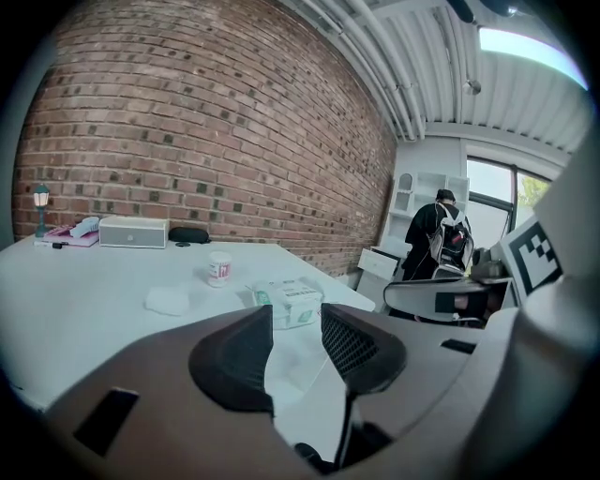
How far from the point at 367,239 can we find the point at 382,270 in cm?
60.1

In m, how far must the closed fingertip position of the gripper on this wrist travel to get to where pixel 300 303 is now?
0.161

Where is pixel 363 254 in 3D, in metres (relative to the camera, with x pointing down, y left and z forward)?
(0.183, -0.712, 1.482)

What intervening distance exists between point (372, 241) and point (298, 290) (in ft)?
6.625

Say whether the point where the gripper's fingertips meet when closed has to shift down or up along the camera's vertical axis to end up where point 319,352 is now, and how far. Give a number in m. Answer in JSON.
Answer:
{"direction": "down", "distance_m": 0.139}

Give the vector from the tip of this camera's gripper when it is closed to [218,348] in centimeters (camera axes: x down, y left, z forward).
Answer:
(-1.1, 3.8, -6.9)

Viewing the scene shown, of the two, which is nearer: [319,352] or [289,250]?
[319,352]

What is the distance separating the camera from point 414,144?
167.3 centimetres

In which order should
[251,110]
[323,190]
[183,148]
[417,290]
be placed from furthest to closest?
[323,190], [251,110], [183,148], [417,290]

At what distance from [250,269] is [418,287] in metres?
0.424

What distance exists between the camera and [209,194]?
0.546m

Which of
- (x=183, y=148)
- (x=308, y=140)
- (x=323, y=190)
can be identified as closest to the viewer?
(x=183, y=148)

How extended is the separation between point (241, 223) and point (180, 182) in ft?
1.098

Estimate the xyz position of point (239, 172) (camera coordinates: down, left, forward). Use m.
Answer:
(-0.307, 0.280, 0.604)

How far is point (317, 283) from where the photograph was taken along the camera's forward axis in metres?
0.340

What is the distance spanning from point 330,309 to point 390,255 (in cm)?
164.3

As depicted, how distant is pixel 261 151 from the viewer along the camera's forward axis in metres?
0.635

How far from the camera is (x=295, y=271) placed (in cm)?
50.1

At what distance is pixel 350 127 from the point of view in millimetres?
1002

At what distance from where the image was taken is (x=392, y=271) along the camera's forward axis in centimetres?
127.0

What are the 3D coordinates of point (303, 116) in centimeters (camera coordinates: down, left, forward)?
(-74.6, -2.6, 71.1)

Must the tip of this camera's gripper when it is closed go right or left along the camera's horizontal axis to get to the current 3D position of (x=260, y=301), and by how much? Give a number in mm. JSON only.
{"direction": "left", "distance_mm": 81}

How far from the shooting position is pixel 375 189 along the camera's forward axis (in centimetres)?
160.9

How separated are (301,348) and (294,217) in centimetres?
76.7

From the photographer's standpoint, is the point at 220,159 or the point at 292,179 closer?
the point at 220,159

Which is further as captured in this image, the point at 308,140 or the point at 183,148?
the point at 308,140

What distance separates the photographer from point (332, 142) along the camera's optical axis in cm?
92.4
